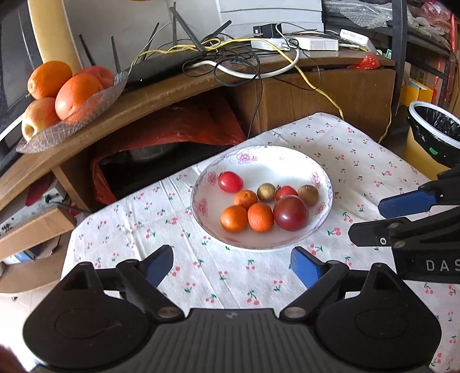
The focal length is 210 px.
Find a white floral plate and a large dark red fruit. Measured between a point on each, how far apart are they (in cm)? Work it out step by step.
White floral plate: at (259, 165), depth ~ 32.0 cm
Large dark red fruit: at (289, 210), depth ~ 21.9 cm
Difference across the image ~ 6.6 cm
Depth difference = 32.0 - 21.9 = 10.1 cm
Distance = sqrt(difference across the image**2 + depth difference**2) = sqrt(6.6**2 + 10.1**2) = 12.1 cm
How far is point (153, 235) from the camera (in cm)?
27.2
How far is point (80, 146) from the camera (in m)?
0.26
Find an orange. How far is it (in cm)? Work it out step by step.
Location: (233, 218)
Opposite edges: (220, 219), (247, 219)
Apparent span = 247 - 220 = 27 px
Real span ~ 3.0 cm
Distance from the camera = focal length * real span / apparent span = 210 * 3.0 / 27 = 23.3 cm
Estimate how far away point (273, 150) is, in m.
0.31
